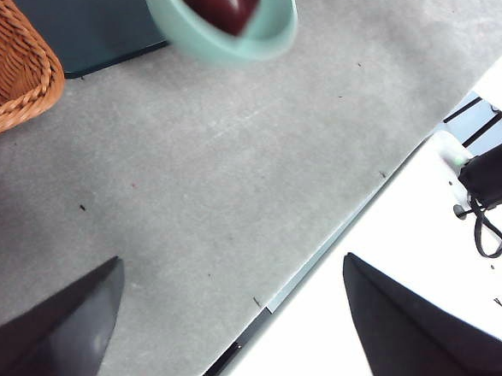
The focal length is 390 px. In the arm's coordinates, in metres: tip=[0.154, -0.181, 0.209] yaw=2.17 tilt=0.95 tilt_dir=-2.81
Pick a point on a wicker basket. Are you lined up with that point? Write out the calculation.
Wicker basket: at (8, 73)
Where the gripper would land, going straight down: (145, 344)
Gap right in the image ~ -0.128 m
Gap up in the image ~ 0.175 m
Image right, in the arm's axes = (cos(yaw), sin(yaw)) = (cos(2.17), sin(2.17)) = (-0.564, 0.826)
Image up, in the arm's axes = (-sin(yaw), cos(yaw)) = (-0.826, -0.564)
Move = gap right * image right + gap up * image up = -0.128 * (-0.564, 0.826) + 0.175 * (-0.826, -0.564) = (-0.072, -0.204) m
New position = tip + move = (0.154, -0.181) + (-0.072, -0.204) = (0.082, -0.385) m
Length of the move = sqrt((-0.072)**2 + (-0.204)**2) = 0.216 m
Lined up (within 0.02 m)? 0.216 >= 0.02, so no
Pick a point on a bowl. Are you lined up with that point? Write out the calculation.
Bowl: at (256, 39)
Where the gripper would land, going straight down: (145, 344)
Gap right in the image ~ 0.060 m
Gap up in the image ~ 0.250 m
Image right, in the arm's axes = (cos(yaw), sin(yaw)) = (cos(2.17), sin(2.17)) = (-0.564, 0.826)
Image up, in the arm's axes = (-sin(yaw), cos(yaw)) = (-0.826, -0.564)
Move = gap right * image right + gap up * image up = 0.060 * (-0.564, 0.826) + 0.250 * (-0.826, -0.564) = (-0.240, -0.091) m
New position = tip + move = (0.154, -0.181) + (-0.240, -0.091) = (-0.086, -0.272) m
Length of the move = sqrt((-0.240)**2 + (-0.091)**2) = 0.257 m
Lined up (within 0.02 m)? 0.257 >= 0.02, so no
